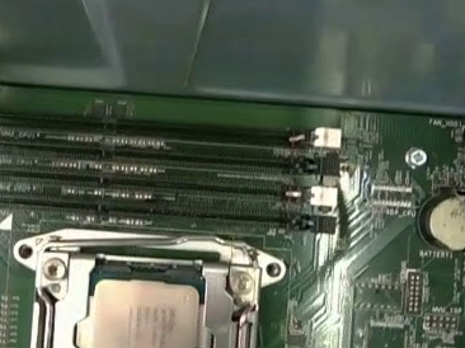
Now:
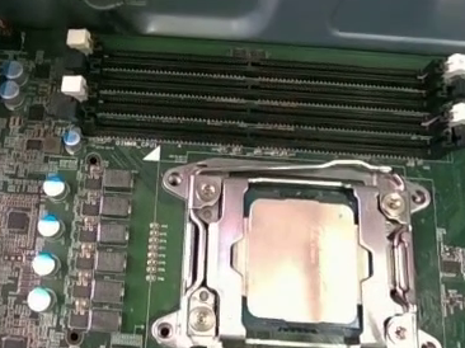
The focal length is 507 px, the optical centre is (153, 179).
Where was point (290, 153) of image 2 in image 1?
[146, 221]
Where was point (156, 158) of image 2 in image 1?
[8, 226]
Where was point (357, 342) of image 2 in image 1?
out of view
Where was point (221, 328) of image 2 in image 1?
out of view
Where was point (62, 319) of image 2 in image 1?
out of view
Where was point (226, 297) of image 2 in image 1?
out of view
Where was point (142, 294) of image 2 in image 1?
out of view
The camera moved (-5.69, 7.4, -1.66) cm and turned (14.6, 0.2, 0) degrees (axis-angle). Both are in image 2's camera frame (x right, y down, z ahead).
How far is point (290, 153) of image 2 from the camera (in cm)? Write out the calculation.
In image 1: (146, 221)
Lens distortion: small
Without the rotation = (146, 221) rotated by (-14.6, -0.2, 0) degrees = (144, 357)
Shift in y = 357 - 153 = 204 px
Pixels from centre = 357 - 179 = 178 px
Depth = (focal length · move down - pixels from centre · move ahead) / shift = (507 · 7.4 - 178 · (-1.66)) / 204 = (3751.8 - (-295.48)) / 204 = 4047.28 / 204 = 19.8 cm
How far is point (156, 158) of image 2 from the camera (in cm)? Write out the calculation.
In image 1: (8, 226)
Lens distortion: small
Without the rotation = (8, 226) rotated by (-14.6, -0.2, 0) degrees = (-3, 363)
Shift in y = 363 - 158 = 205 px
Pixels from centre = 363 - 179 = 184 px
Depth = (focal length · move down - pixels from centre · move ahead) / shift = (507 · 7.4 - 184 · (-1.66)) / 205 = (3751.8 - (-305.44)) / 205 = 4057.24 / 205 = 19.8 cm
